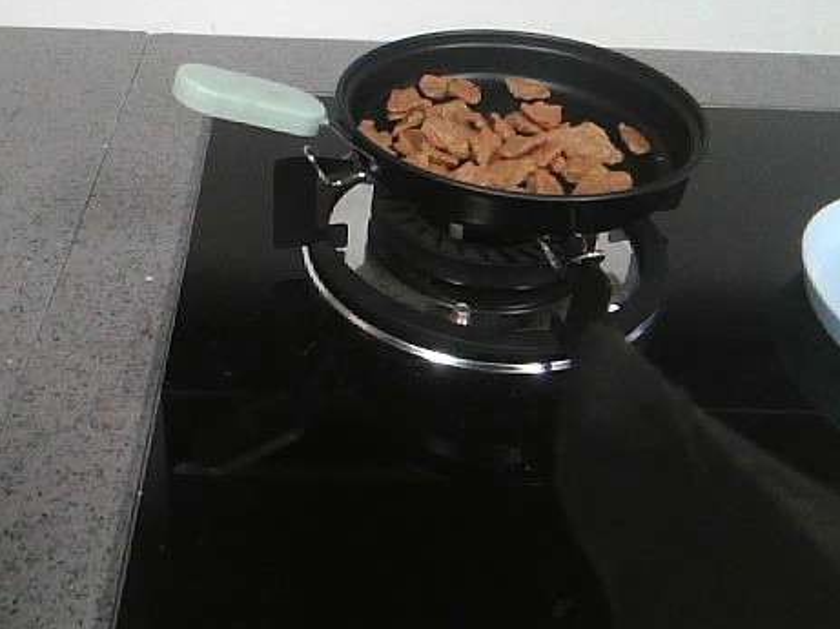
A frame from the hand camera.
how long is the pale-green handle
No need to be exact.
About 6 centimeters, I think.
